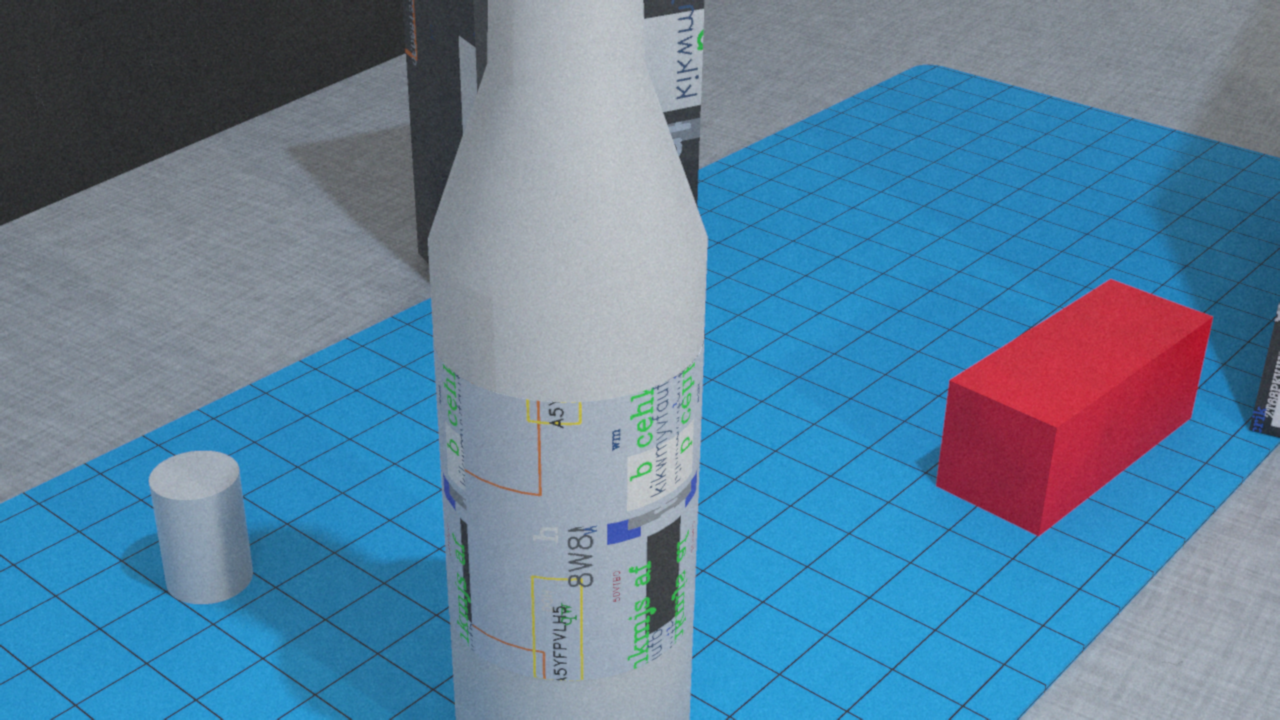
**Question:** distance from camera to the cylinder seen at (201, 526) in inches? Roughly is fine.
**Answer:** The camera is separated from the cylinder seen at (201, 526) by 18 inches.

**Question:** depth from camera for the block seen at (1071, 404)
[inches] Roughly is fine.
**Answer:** The camera is separated from the block seen at (1071, 404) by 19 inches.

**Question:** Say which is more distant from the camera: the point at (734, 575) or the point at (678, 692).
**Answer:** Between the point at (734, 575) and the point at (678, 692), the object deeper in the scene is the point at (734, 575).

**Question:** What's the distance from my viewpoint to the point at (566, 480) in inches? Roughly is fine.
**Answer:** The point at (566, 480) sits 14 inches from the camera.

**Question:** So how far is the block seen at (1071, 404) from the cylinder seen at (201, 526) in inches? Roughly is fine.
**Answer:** The Euclidean distance from the block seen at (1071, 404) to the cylinder seen at (201, 526) measures 10 inches.

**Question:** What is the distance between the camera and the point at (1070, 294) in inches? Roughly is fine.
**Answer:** From where the picture was taken, the point at (1070, 294) is about 25 inches away.

